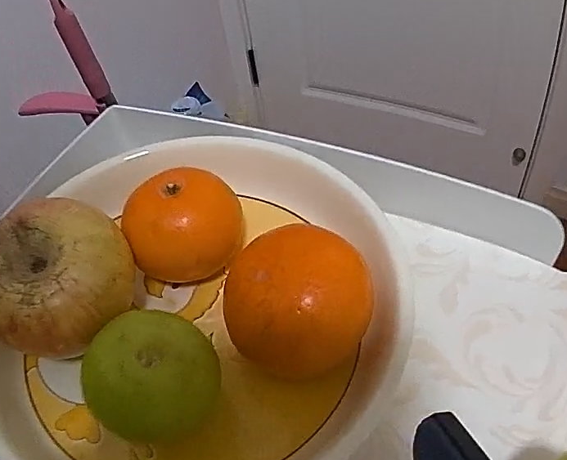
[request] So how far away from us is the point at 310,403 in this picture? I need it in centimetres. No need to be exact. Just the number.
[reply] 19
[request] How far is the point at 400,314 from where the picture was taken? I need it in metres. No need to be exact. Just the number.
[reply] 0.19
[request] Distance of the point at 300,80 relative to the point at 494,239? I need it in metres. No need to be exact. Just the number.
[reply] 1.13
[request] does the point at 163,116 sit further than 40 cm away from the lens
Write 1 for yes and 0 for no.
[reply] 0
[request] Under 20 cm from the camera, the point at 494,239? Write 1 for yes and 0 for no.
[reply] 0
